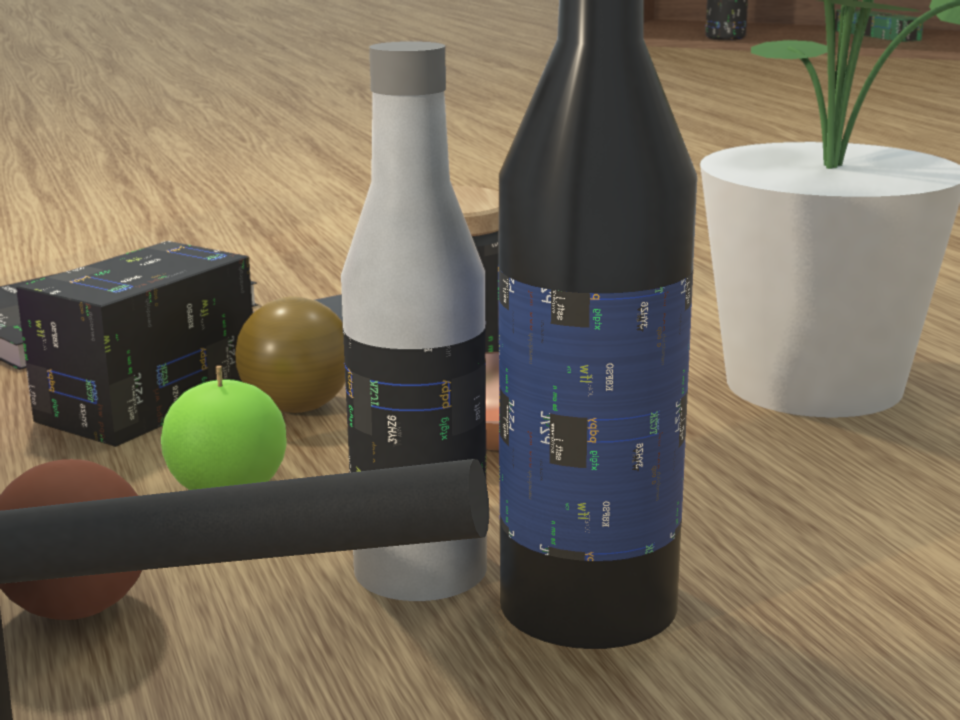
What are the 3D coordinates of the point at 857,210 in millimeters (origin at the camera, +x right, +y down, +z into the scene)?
(198, -78, 723)

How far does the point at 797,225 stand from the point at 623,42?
268 mm

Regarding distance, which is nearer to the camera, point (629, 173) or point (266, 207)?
point (629, 173)

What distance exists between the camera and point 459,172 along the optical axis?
141.2 cm

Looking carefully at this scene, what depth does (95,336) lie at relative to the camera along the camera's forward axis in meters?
0.735

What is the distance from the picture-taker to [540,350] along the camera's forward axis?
52.1cm

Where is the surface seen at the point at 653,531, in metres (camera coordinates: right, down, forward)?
(0.069, 0.068, 0.547)

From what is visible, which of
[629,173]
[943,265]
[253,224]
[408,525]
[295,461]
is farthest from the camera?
[253,224]

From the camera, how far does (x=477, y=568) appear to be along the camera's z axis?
0.605 m

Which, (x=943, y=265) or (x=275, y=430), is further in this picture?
(x=943, y=265)

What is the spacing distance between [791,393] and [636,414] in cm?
28.5

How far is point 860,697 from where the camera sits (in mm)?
523

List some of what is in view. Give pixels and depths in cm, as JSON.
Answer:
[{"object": "box", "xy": [131, 337], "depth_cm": 74.8}]

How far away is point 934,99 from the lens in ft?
5.949

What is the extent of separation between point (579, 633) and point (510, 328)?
0.127 m

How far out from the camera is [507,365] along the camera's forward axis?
1.771ft

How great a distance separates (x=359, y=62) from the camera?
86.33 inches

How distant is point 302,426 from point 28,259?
442 millimetres
